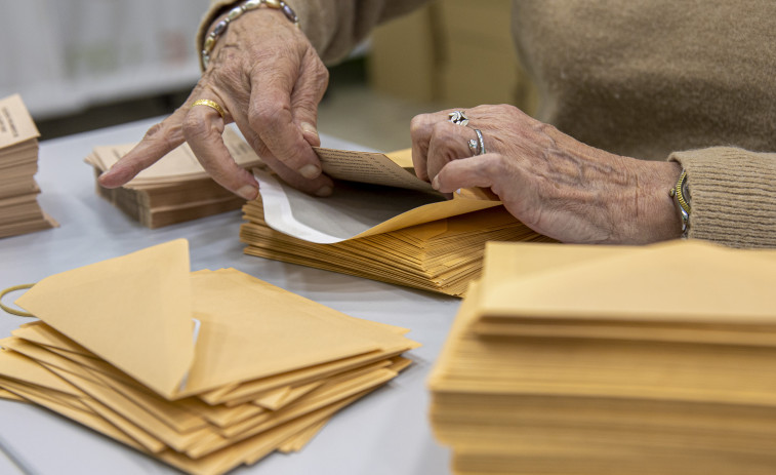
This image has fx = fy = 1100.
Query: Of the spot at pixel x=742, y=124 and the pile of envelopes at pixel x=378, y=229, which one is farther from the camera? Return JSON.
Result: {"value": "spot at pixel x=742, y=124"}
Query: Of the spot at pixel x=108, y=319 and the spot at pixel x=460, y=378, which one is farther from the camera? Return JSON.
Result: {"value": "spot at pixel x=108, y=319"}
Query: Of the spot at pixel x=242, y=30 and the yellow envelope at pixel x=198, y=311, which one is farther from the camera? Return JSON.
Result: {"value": "spot at pixel x=242, y=30"}
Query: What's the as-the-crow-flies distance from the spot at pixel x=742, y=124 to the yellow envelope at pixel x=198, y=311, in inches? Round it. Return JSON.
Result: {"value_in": 13}
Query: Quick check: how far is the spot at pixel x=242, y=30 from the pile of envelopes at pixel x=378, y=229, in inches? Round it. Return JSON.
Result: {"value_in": 8}
